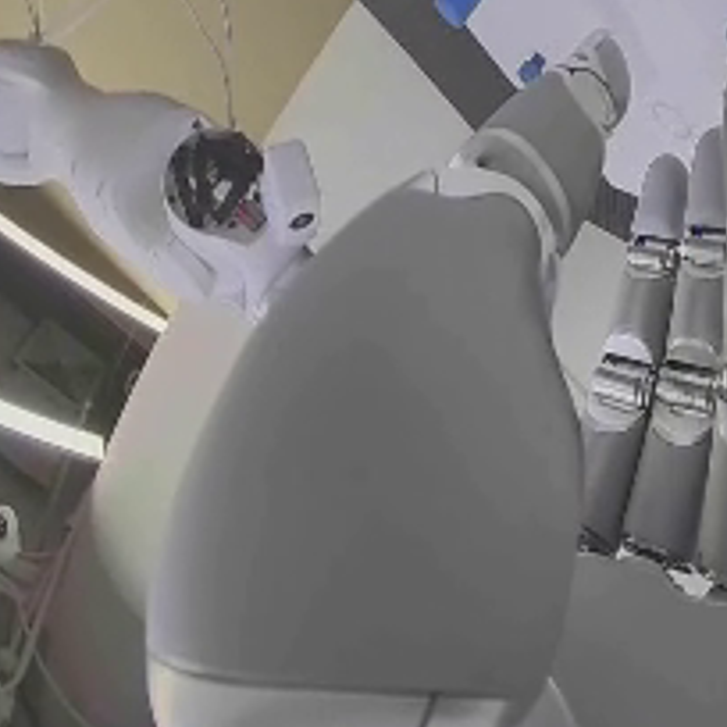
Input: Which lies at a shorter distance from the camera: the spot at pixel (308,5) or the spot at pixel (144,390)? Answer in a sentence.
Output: Between the spot at pixel (308,5) and the spot at pixel (144,390), the lens is nearest to the spot at pixel (144,390).
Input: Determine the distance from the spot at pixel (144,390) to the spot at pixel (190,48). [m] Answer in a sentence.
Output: The actual distance between the spot at pixel (144,390) and the spot at pixel (190,48) is close to 1.50 m.
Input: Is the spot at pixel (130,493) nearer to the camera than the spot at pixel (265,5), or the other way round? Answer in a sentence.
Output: Of the spot at pixel (265,5) and the spot at pixel (130,493), the one in front from the camera's view is the spot at pixel (130,493).
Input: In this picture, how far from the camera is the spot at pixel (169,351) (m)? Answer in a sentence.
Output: Seen from the camera, the spot at pixel (169,351) lies at a depth of 1.40 m.
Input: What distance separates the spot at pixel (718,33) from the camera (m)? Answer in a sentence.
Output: In this image, the depth of the spot at pixel (718,33) is roughly 0.11 m.
